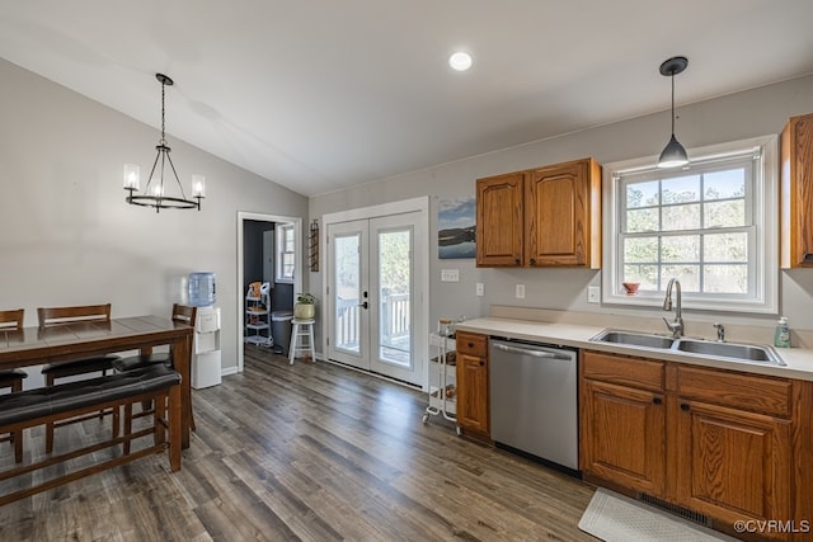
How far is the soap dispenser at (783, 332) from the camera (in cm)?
206.6
